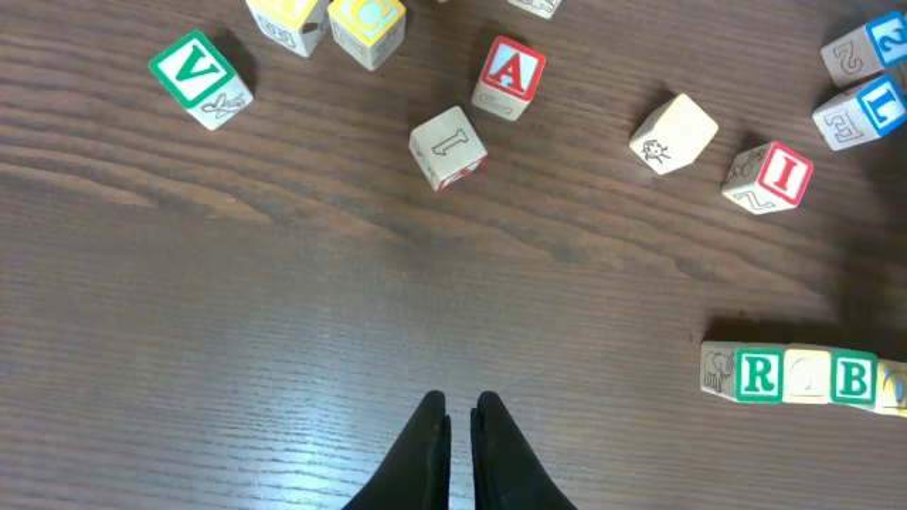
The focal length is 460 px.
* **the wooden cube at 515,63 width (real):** 2.9cm.
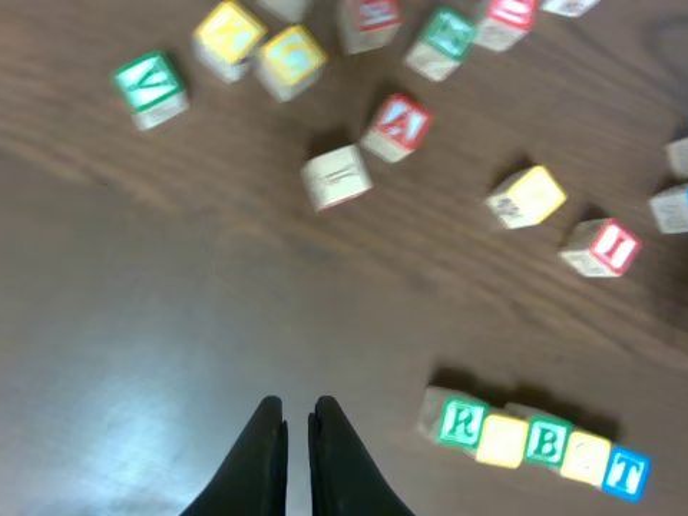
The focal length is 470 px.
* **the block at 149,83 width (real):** 3.3cm.
